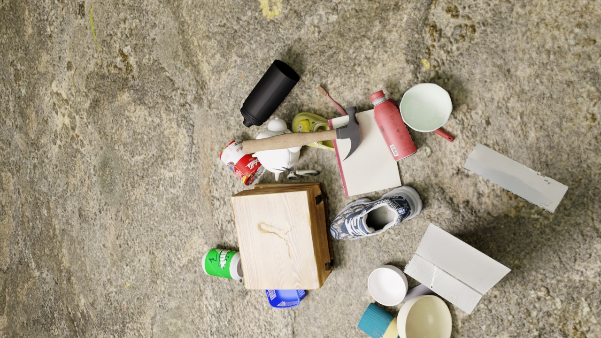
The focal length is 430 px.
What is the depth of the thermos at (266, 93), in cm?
121.7
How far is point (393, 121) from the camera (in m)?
1.03
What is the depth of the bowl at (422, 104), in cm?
102.0
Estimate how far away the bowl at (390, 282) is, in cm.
115.0
